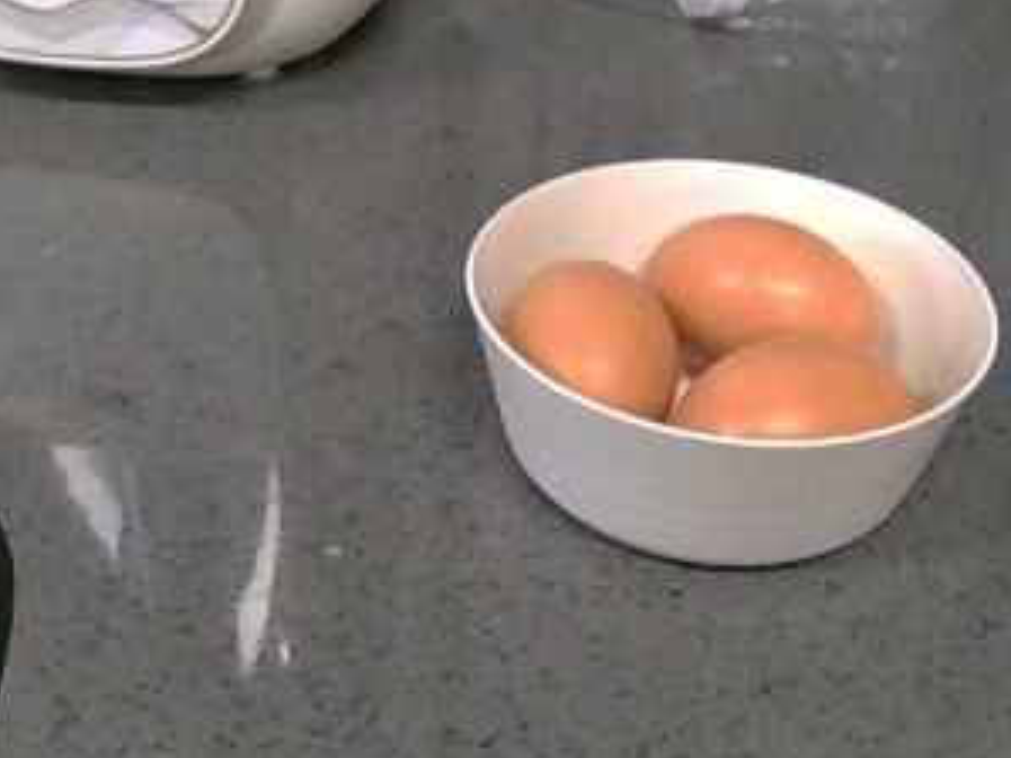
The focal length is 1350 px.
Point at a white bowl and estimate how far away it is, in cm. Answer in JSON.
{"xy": [684, 495], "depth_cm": 27.3}
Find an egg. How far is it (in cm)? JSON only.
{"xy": [590, 326], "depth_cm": 29.8}
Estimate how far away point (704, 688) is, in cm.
26.3
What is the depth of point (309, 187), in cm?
44.4
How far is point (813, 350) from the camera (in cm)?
28.8
